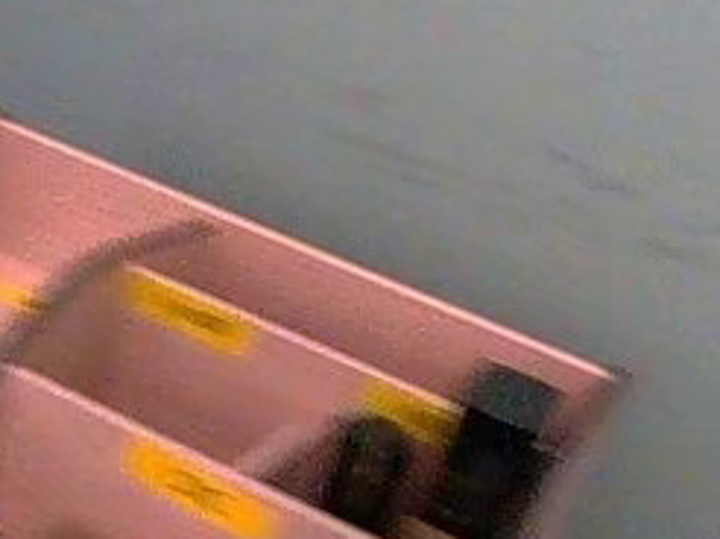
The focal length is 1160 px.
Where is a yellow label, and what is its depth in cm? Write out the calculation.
Pixel: (203, 493)
Edges: (127, 452), (274, 531)
Size in pixels = √((274 - 127)² + (531 - 452)²) = 167 px
Real size ≈ 5.0 cm
Distance = focal length × real size / size in pixels = 1160 × 5.0 / 167 = 34.7 cm
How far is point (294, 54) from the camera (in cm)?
49.5
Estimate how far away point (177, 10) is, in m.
0.513
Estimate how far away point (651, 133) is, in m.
0.441
